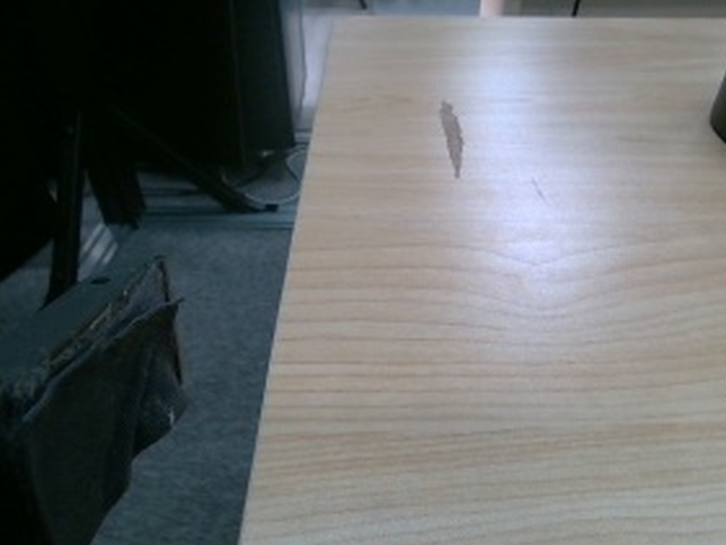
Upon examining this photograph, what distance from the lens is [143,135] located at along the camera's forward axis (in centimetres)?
128.8

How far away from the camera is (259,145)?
4.690 feet

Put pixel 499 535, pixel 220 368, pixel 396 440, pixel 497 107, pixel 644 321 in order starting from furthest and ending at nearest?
1. pixel 220 368
2. pixel 497 107
3. pixel 644 321
4. pixel 396 440
5. pixel 499 535

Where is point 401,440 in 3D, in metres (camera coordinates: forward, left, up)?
(0.148, -0.010, -0.044)

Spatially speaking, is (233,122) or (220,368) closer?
(220,368)

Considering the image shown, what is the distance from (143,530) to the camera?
0.781 metres

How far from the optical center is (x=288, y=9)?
4.680 ft

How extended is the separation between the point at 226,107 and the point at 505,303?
122.8cm

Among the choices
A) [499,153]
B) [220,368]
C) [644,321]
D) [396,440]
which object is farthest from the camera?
[220,368]

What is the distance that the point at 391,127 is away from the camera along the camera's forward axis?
0.988ft

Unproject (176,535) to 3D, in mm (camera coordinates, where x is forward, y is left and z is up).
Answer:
(777, 251, -358)

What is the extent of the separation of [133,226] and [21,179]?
309 millimetres

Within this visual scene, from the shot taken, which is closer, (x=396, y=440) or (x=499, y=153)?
(x=396, y=440)

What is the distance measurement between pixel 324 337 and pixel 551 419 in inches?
2.86

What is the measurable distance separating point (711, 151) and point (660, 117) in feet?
0.142

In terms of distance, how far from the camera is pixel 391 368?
0.168 m

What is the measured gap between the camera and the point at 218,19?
1.182m

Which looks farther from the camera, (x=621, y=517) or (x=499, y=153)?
(x=499, y=153)

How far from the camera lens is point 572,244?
215mm

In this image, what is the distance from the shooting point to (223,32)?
3.922ft

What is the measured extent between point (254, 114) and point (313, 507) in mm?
1337

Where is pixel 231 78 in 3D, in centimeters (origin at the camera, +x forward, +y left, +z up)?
(125.5, 28.9, 42.9)

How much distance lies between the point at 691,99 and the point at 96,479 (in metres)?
0.374
